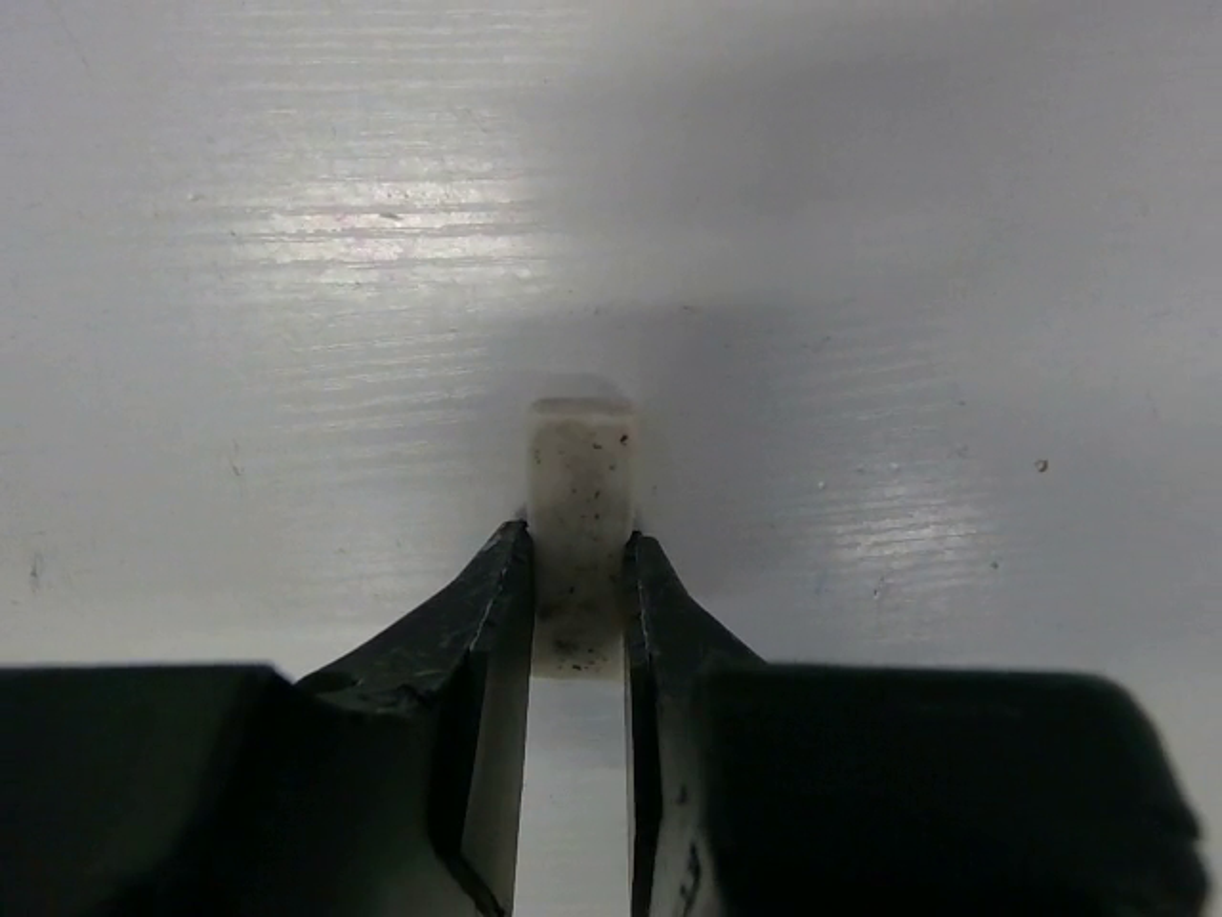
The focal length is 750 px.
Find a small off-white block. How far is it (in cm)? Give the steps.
Position in the image: (583, 438)
Endpoints: (534, 535), (627, 539)
Size in the image = √((627 − 534)² + (539 − 535)²) = 93 px
Actual size ≈ 1.8 cm
Depth = focal length × actual size ÷ size in the image = 750 × 1.8 ÷ 93 = 14.5 cm
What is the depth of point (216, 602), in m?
0.154
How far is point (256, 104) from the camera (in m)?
0.124
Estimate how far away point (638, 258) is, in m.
0.133
